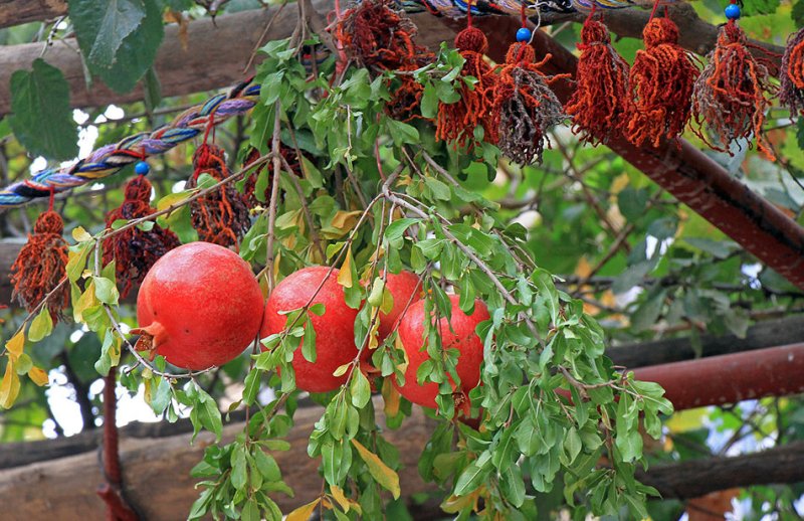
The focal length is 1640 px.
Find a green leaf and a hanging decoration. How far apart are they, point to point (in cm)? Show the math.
Green leaf: at (43, 112), depth ≈ 173.4 cm
Hanging decoration: at (524, 102), depth ≈ 124.1 cm
Difference across the image ≈ 47.2 cm
Depth difference = 173.4 - 124.1 = 49.3 cm
Total distance = √(difference across the image² + depth difference²) = √(47.2² + 49.3²) = 68.3 cm
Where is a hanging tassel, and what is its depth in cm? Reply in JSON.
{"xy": [731, 93], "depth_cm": 118.2}
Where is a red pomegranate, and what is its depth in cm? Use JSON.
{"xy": [199, 306], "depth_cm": 119.9}
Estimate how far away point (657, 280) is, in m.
2.200
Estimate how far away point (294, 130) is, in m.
1.430
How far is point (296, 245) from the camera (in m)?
1.336
